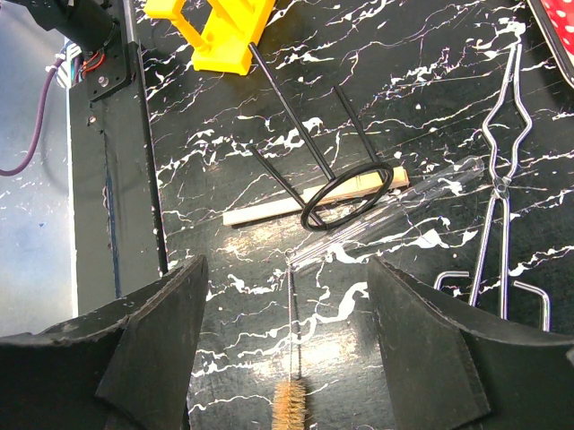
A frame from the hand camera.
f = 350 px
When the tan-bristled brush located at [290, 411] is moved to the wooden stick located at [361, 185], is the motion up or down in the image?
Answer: Up.
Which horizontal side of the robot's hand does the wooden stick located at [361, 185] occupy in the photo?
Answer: Right.
